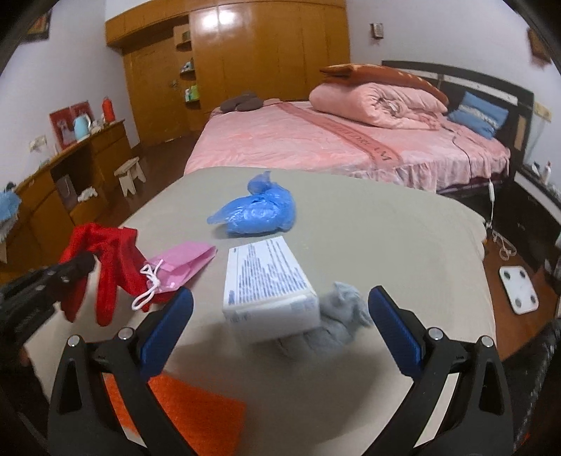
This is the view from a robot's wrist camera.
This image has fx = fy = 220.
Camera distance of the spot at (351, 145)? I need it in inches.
26.7 inches.
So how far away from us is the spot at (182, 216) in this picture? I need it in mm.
304 millimeters.
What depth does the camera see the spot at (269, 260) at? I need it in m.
0.164 meters.
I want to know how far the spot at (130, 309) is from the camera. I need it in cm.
18.0 centimeters.
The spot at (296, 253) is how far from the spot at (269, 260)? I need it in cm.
7.2 centimeters.
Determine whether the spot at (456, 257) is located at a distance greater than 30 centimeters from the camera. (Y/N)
N.
